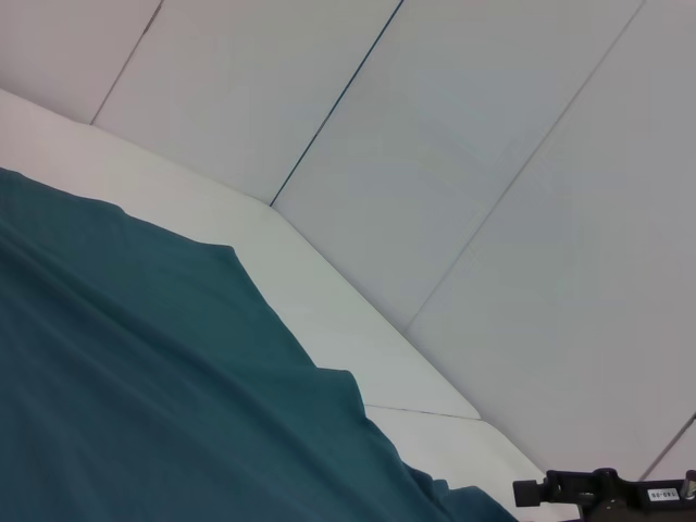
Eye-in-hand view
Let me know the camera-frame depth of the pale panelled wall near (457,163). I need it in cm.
about 101.4 cm

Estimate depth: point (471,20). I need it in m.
about 1.031 m

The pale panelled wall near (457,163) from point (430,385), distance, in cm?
about 34.8 cm

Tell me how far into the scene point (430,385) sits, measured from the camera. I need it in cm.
about 87.9 cm

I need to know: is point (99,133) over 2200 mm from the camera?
no

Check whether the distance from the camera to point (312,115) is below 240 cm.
yes

